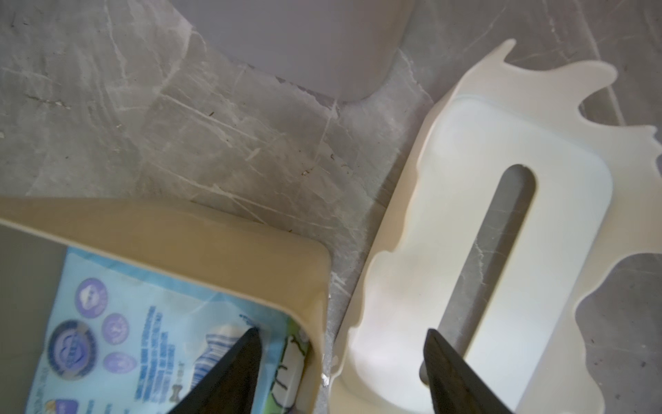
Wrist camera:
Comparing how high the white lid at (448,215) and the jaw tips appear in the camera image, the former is higher.
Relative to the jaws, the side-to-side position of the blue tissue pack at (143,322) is 0.078 meters left.
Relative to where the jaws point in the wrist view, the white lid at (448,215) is 0.019 meters up.
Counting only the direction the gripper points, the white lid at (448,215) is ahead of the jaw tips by 0.066 meters.
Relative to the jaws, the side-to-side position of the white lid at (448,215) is 0.068 meters right.
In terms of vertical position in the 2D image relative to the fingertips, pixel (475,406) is further down.
